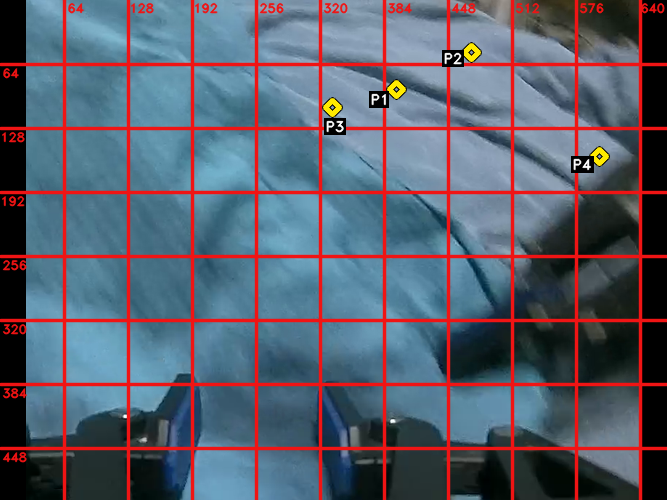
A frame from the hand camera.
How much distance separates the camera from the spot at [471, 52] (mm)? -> 817mm
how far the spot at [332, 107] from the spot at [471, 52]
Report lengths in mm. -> 374mm
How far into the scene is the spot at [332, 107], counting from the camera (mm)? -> 567mm
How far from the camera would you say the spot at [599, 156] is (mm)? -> 596mm
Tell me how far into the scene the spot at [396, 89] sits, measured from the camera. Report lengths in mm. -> 649mm
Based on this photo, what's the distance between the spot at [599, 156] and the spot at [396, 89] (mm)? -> 262mm
